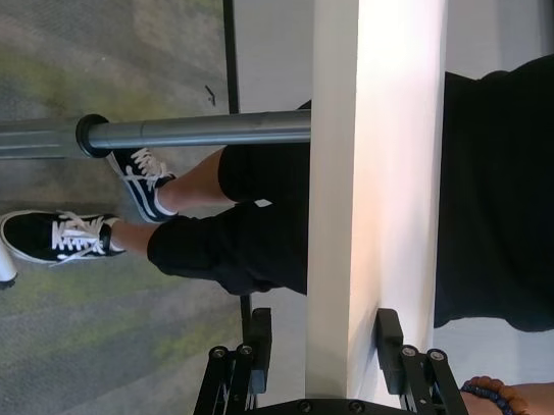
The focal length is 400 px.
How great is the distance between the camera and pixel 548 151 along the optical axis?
0.38 metres

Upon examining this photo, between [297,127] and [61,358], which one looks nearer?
[297,127]

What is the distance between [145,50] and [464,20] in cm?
85.9

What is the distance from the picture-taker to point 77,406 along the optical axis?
867 millimetres

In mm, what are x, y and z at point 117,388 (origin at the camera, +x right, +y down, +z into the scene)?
(-377, 431, 952)

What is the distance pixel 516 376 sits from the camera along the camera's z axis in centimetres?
99.1

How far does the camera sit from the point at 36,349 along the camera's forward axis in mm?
808

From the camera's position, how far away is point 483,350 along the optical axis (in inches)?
40.90

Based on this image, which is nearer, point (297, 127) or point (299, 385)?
point (297, 127)

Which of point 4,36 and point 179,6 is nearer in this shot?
point 4,36

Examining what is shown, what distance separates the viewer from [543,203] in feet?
1.25

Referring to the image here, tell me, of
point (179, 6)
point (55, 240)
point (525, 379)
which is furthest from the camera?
point (179, 6)

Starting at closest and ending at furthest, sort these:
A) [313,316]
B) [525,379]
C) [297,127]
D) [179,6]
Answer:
[313,316] < [297,127] < [525,379] < [179,6]

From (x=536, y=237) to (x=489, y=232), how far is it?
1.76 inches

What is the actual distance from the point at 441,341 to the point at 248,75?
108.1 cm

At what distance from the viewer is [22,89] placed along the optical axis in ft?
2.70

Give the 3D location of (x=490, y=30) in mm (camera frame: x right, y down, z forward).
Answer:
(560, -466, 1037)

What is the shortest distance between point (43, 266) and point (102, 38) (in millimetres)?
547

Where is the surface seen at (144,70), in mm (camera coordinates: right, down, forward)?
(-348, -359, 1077)

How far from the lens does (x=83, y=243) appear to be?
814mm

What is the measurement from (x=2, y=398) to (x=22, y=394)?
3.5 cm

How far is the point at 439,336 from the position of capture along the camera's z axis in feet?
3.62

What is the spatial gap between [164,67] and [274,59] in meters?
0.43
